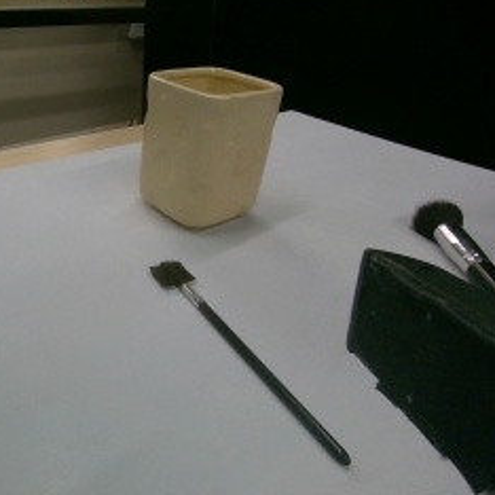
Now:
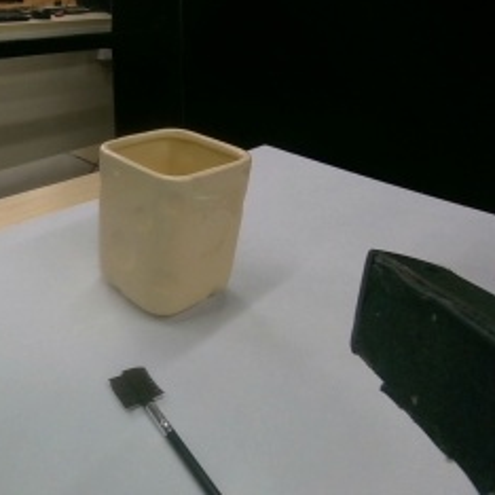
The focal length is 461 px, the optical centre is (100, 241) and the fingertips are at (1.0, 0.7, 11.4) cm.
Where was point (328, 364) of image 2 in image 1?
[343, 274]
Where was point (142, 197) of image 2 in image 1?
[186, 115]
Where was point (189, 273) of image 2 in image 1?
[221, 189]
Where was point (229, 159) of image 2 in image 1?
[262, 89]
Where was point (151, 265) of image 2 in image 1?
[189, 178]
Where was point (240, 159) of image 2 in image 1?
[272, 88]
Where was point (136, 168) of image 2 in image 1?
[182, 89]
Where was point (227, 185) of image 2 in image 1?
[260, 109]
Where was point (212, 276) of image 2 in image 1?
[241, 196]
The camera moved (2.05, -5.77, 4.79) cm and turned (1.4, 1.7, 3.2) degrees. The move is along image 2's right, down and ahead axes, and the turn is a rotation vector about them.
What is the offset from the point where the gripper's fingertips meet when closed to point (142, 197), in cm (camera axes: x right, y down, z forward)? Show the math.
Same point in image 1: (186, 115)
Lens distortion: small
With the camera's turn undone = (186, 115) rotated by (-1.4, -1.7, -3.2) degrees = (165, 123)
Shift in y = 123 − 197 = -74 px
Pixels from centre = 123 − 241 = -118 px
Depth = (focal length × move down − pixels from centre × move ahead) ÷ shift = (461 × (-5.77) − (-118) × 4.79) ÷ (-74) = (-2659.97 − (-565.22)) ÷ (-74) = -2094.75 ÷ (-74) = 28.3 cm
Right of the camera = (x − centre x) × depth ÷ focal length = (142 − 100) × 28.3 ÷ 461 = 2.6 cm
Down from the camera = (y − centre y) × depth ÷ focal length = (197 − 241) × 28.3 ÷ 461 = -2.7 cm
From the fingertips = (right, down, depth) − fingertips = (2.6, -2.7, 28.3) − (1.0, 0.7, 11.4) = (1.6, -3.4, 16.9) cm
Would closing now pinch that exact spot? no
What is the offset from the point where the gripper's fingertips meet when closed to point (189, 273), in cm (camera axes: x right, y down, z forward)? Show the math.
Same point in image 1: (221, 189)
Lens distortion: small
With the camera's turn undone = (221, 189) rotated by (-1.4, -1.7, -3.2) degrees = (203, 194)
Shift in y = 194 − 273 = -79 px
Pixels from centre = 194 − 241 = -47 px
Depth = (focal length × move down − pixels from centre × move ahead) ÷ shift = (461 × (-5.77) − (-47) × 4.79) ÷ (-79) = (-2659.97 − (-225.13)) ÷ (-79) = -2434.84 ÷ (-79) = 30.8 cm
Right of the camera = (x − centre x) × depth ÷ focal length = (189 − 100) × 30.8 ÷ 461 = 5.9 cm
Down from the camera = (y − centre y) × depth ÷ focal length = (273 − 241) × 30.8 ÷ 461 = 2.1 cm
From the fingertips = (right, down, depth) − fingertips = (5.9, 2.1, 30.8) − (1.0, 0.7, 11.4) = (4.9, 1.4, 19.4) cm
Would closing now pinch that exact spot? no
